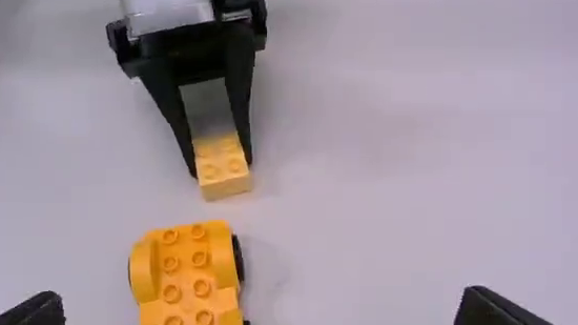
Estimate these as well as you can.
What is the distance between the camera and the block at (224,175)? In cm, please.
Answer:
About 25.8 cm.
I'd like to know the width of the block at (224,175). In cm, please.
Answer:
I'd say 3.2 cm.
